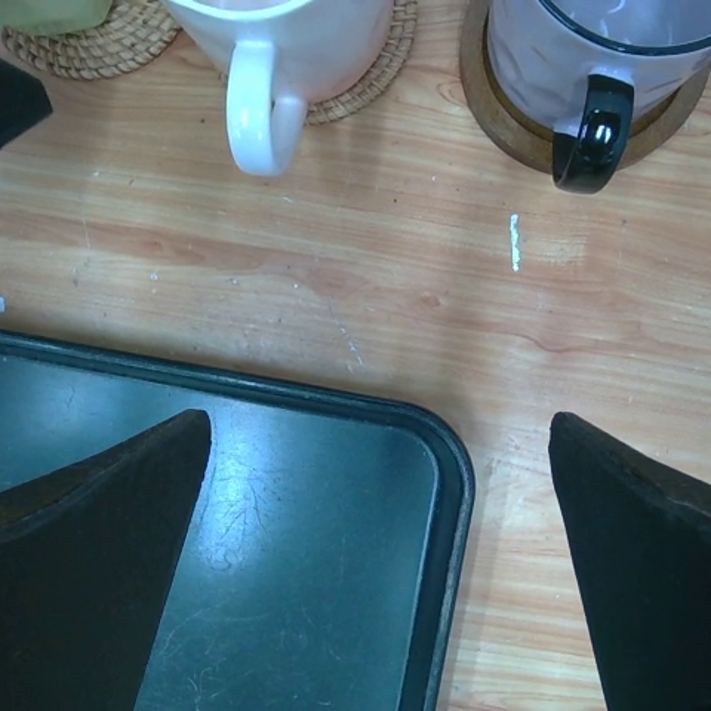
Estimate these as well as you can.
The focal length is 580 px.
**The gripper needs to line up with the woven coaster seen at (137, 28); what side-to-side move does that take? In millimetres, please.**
116 to the left

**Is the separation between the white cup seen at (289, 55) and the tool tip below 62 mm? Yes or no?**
no

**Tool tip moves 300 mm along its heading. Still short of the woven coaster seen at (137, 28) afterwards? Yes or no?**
no

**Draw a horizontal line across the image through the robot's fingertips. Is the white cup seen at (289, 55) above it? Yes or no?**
yes

